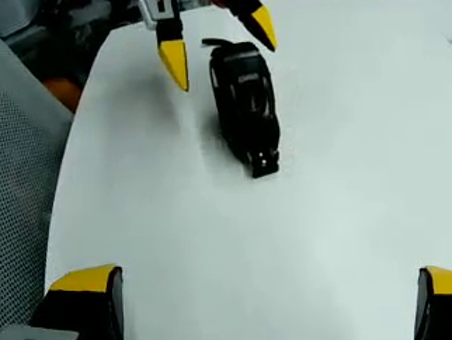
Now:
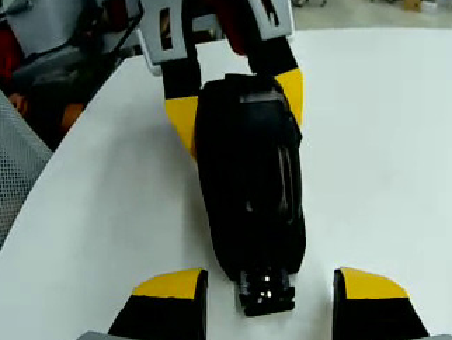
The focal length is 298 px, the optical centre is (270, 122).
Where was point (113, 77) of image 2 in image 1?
[102, 48]
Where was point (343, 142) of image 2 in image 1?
[295, 80]
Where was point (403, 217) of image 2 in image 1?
[337, 121]
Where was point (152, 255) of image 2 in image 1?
[185, 158]
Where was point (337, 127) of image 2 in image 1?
[291, 70]
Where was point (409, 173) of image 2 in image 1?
[341, 97]
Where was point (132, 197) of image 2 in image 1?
[159, 128]
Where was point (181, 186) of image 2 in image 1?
[192, 116]
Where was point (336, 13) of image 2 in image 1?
out of view
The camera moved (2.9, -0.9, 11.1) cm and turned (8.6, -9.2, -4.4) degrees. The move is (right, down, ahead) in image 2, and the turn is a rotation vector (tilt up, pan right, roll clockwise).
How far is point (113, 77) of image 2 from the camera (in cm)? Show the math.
Same point in image 1: (102, 48)
Lens distortion: too large to triangulate
Depth by eye ≈ 40.0 cm
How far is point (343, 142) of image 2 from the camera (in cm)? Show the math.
Same point in image 1: (295, 80)
Lens distortion: small
Corrected for the turn = (295, 80) rotated by (-8.6, 9.2, 4.4) degrees = (345, 128)
Shift in y = 128 - 142 = -14 px
Pixels from centre = 128 - 122 = 6 px
Depth = (focal length × move down - pixels from centre × move ahead) / shift = (298 × (-0.9) - 6 × 11.1) / (-14) = (-268.2 - 66.6) / (-14) = -334.8 / (-14) = 23.9 cm
